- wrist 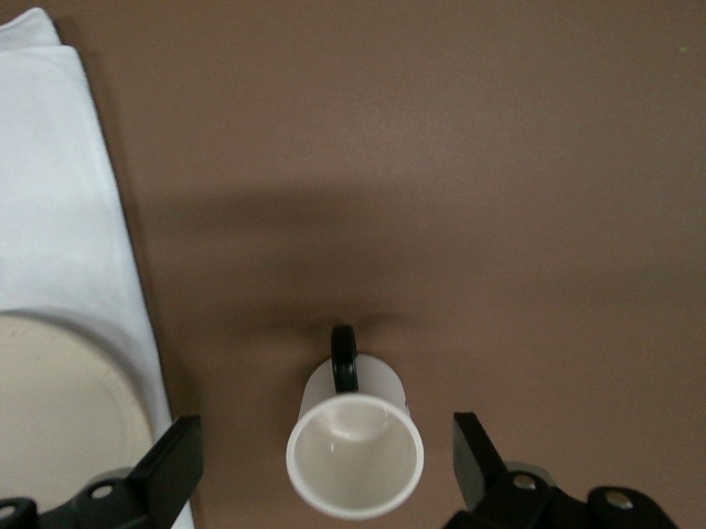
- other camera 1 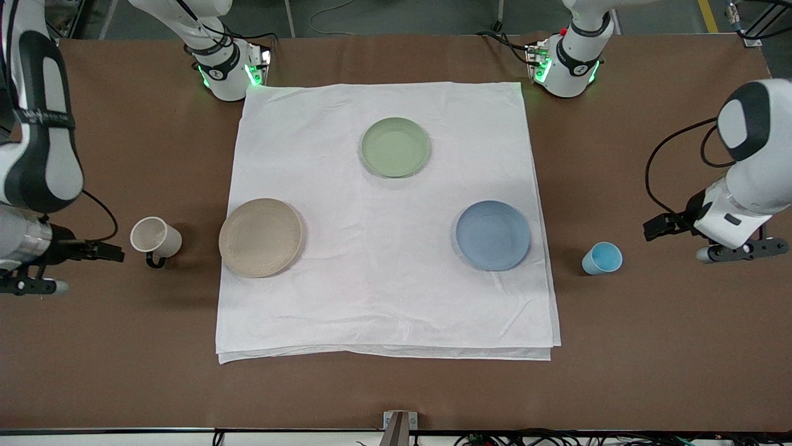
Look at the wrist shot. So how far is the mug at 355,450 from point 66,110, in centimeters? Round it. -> It's about 36 centimetres.
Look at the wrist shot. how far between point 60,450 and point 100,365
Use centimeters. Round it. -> Looks like 9 centimetres.
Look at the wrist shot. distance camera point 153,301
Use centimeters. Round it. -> 36 centimetres or so.
